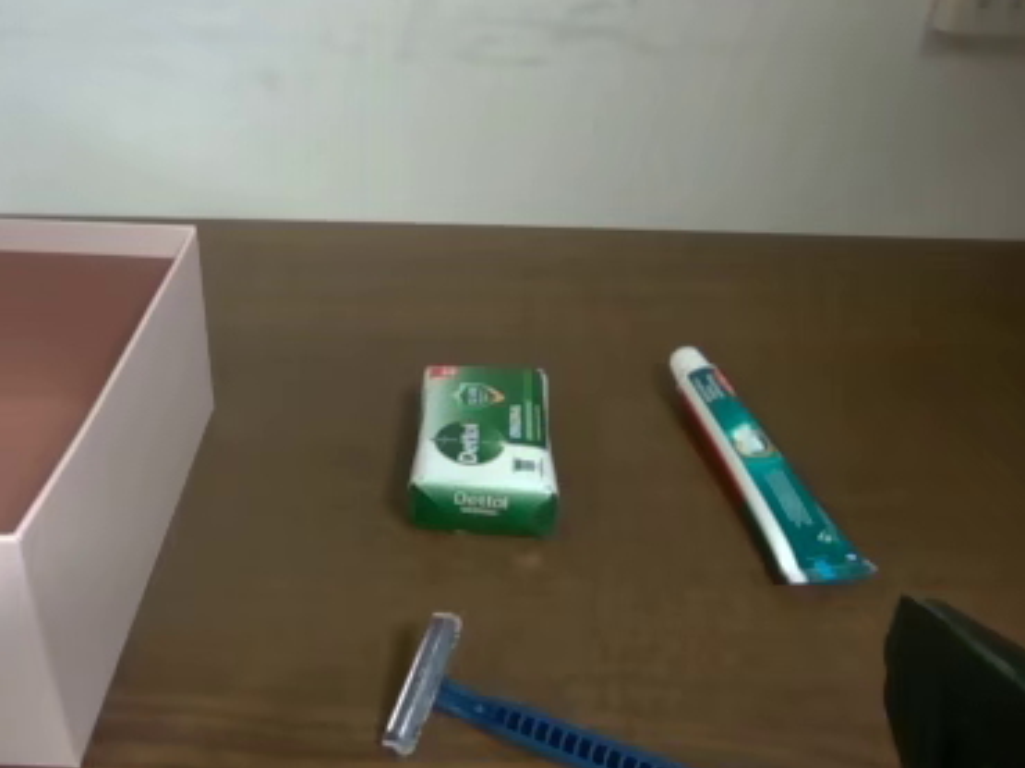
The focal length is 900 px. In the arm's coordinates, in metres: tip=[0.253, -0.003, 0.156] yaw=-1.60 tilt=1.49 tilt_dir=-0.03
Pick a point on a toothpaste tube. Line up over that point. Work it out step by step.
Toothpaste tube: pixel (807, 542)
Going straight down, the gripper lands: below the image
Gap right in the image ≈ 0.154 m
Gap up in the image ≈ 0.193 m
Image right, in the arm's axes = (cos(yaw), sin(yaw)) = (cos(-1.60), sin(-1.60)) = (-0.029, -1.000)
Image up, in the arm's axes = (-sin(yaw), cos(yaw)) = (1.000, -0.029)
Move = gap right × image right + gap up × image up = 0.154 × (-0.029, -1.000) + 0.193 × (1.000, -0.029) = (0.189, -0.160) m
Target = tip + move = (0.253, -0.003) + (0.189, -0.160) = (0.442, -0.163) m
Distance to move = √(0.189² + (-0.160)²) = 0.248 m
Lined up before the move (within 0.02 m)? 0.248 ≥ 0.02, so no
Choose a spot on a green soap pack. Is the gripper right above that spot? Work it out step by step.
Green soap pack: pixel (486, 472)
Going straight down, the gripper lands: below the image
Gap right in the image ≈ 0.032 m
Gap up in the image ≈ 0.210 m
Image right, in the arm's axes = (cos(yaw), sin(yaw)) = (cos(-1.60), sin(-1.60)) = (-0.029, -1.000)
Image up, in the arm's axes = (-sin(yaw), cos(yaw)) = (1.000, -0.029)
Move = gap right × image right + gap up × image up = 0.032 × (-0.029, -1.000) + 0.210 × (1.000, -0.029) = (0.209, -0.038) m
Target = tip + move = (0.253, -0.003) + (0.209, -0.038) = (0.462, -0.041) m
Distance to move = √(0.209² + (-0.038)²) = 0.212 m
Lined up (within 0.02 m)? 0.212 ≥ 0.02, so no
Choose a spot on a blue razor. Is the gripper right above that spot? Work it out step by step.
Blue razor: pixel (566, 744)
Going straight down, the gripper lands: below the image
Gap right in the image ≈ 0.052 m
Gap up in the image ≈ 0.109 m
Image right, in the arm's axes = (cos(yaw), sin(yaw)) = (cos(-1.60), sin(-1.60)) = (-0.029, -1.000)
Image up, in the arm's axes = (-sin(yaw), cos(yaw)) = (1.000, -0.029)
Move = gap right × image right + gap up × image up = 0.052 × (-0.029, -1.000) + 0.109 × (1.000, -0.029) = (0.107, -0.055) m
Target = tip + move = (0.253, -0.003) + (0.107, -0.055) = (0.360, -0.058) m
Distance to move = √(0.107² + (-0.055)²) = 0.120 m
Lined up (within 0.02 m)? 0.120 ≥ 0.02, so no
